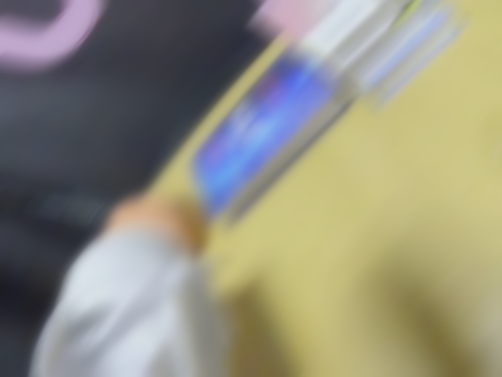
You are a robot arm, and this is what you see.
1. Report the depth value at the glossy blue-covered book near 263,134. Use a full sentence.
The camera sees the glossy blue-covered book near 263,134 at a depth of 51.3 cm.
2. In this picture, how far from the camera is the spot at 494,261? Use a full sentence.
The estimated depth of the spot at 494,261 from the camera is 26.1 cm.
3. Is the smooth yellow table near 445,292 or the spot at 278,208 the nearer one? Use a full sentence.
Measured from the camera, the closer of the smooth yellow table near 445,292 and the spot at 278,208 is the smooth yellow table near 445,292.
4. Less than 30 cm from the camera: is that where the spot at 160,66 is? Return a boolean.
false
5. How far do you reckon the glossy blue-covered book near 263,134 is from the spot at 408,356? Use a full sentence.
The vector from the glossy blue-covered book near 263,134 to the spot at 408,356 has a length of 36.3 cm.
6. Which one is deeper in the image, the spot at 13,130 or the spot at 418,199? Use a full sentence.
Of the spot at 418,199 and the spot at 13,130, the more distant from the viewpoint is the spot at 13,130.
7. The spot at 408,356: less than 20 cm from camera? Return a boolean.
false
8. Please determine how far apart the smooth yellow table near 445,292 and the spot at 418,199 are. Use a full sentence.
The 3D distance between the smooth yellow table near 445,292 and the spot at 418,199 comes to 10.7 cm.
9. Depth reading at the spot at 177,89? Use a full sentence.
In camera coordinates, the spot at 177,89 has a depth of 82.1 cm.
